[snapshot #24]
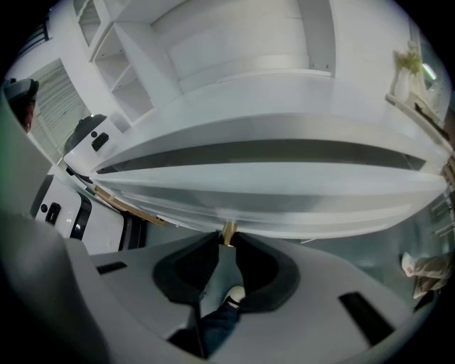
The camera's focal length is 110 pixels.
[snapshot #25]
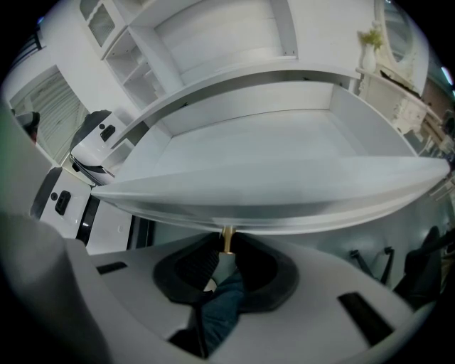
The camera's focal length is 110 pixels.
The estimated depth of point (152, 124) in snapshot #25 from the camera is 12 inches.
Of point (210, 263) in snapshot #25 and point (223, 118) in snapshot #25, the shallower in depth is point (210, 263) in snapshot #25.
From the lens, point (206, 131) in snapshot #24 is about 3 inches away.
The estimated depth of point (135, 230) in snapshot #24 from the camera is 31 inches.
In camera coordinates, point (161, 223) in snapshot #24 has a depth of 34 inches.
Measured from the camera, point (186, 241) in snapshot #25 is 3 inches away.
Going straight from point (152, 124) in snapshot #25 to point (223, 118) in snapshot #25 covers 10 inches.
